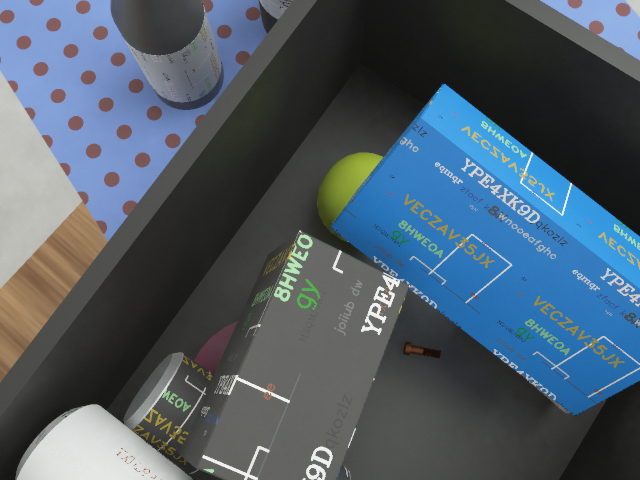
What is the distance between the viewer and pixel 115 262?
1.100 feet

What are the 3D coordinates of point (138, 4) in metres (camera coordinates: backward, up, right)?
(-0.407, 0.137, -0.105)

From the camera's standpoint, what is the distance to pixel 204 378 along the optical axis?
15.62 inches

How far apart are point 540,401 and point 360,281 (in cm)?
20.5

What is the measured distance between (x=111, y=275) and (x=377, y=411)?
8.88 inches

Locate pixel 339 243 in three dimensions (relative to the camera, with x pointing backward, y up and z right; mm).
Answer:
(-507, -3, 14)

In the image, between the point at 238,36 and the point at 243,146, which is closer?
the point at 243,146

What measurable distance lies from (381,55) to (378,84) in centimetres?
3.3

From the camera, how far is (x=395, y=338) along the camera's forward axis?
1.617ft

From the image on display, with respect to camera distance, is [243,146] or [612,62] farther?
[243,146]

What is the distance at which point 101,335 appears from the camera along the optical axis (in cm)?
37.9

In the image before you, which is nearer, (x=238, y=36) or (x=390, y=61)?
(x=390, y=61)

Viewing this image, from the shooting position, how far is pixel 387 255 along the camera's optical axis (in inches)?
15.17

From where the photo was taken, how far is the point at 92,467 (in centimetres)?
34.2

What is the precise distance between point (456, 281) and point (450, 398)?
14.0 centimetres

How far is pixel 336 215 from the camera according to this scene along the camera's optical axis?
1.504ft

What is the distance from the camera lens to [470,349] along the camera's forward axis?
0.491 metres
